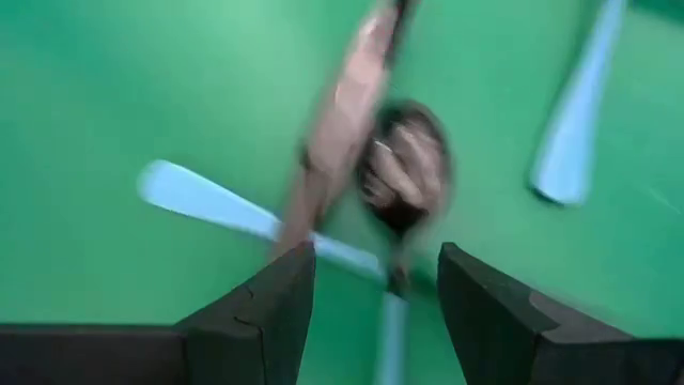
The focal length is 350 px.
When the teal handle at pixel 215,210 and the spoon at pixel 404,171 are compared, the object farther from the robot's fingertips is the teal handle.
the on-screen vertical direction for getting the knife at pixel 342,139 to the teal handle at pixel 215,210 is down
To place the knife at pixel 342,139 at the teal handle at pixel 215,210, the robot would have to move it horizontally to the left in the image.
